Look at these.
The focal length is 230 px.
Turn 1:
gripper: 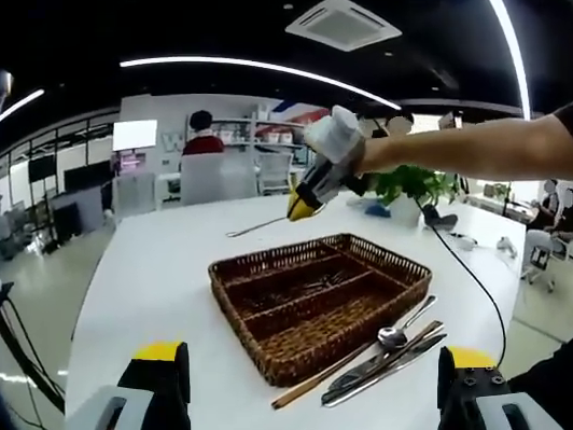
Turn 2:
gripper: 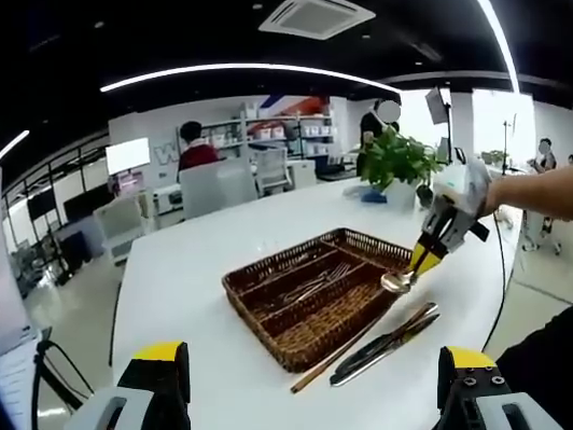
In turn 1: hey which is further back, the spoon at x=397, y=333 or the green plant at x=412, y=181 green plant
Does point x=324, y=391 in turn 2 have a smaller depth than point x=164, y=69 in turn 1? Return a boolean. true
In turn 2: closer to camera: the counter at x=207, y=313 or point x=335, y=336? point x=335, y=336
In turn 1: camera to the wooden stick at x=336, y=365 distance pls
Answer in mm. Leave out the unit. 232
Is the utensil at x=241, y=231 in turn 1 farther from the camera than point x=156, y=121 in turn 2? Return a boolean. false
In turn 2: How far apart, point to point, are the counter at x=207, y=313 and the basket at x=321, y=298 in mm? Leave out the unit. 234
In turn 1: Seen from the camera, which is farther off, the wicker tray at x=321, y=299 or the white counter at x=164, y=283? white counter
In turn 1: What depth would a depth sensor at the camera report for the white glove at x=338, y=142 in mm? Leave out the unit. 298
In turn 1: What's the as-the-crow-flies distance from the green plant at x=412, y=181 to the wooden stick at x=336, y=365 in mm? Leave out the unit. 704
